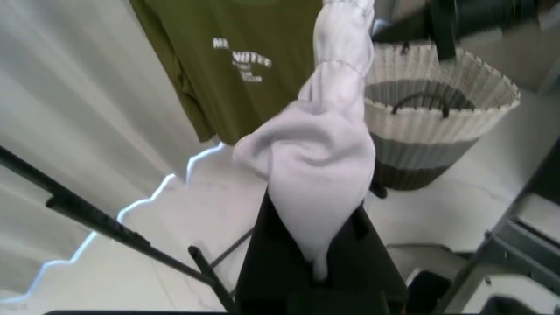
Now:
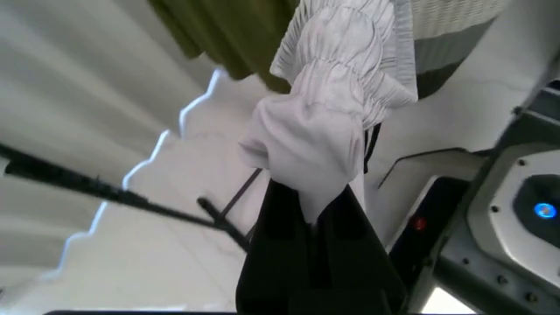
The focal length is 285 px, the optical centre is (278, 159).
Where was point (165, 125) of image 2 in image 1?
[173, 169]
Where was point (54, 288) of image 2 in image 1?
out of view
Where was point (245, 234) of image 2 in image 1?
[229, 291]
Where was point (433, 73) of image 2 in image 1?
[425, 171]
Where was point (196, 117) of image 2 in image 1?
[203, 167]
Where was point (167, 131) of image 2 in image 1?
[173, 175]
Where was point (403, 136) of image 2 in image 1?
[393, 223]
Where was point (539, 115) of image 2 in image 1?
[504, 242]
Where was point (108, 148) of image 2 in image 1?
[114, 181]
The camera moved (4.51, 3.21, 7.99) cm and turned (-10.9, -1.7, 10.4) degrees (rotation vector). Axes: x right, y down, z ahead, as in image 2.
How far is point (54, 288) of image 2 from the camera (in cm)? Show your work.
Same point in image 1: out of view, so can't triangulate
Depth ≈ 125.3 cm
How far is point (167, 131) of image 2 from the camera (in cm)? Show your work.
Same point in image 1: (173, 175)
Lens distortion: small
Corrected for the turn = (173, 175) rotated by (10.9, 1.7, -10.4) degrees = (182, 139)
Shift in x = 182 - 167 = 15 px
Pixels from centre = 182 - 278 = -96 px
Depth = (focal length * move right - pixels from centre * move ahead) / shift = (285 * 4.51 - (-96) * 7.99) / 15 = (1285.35 - (-767.04)) / 15 = 2052.39 / 15 = 136.8 cm
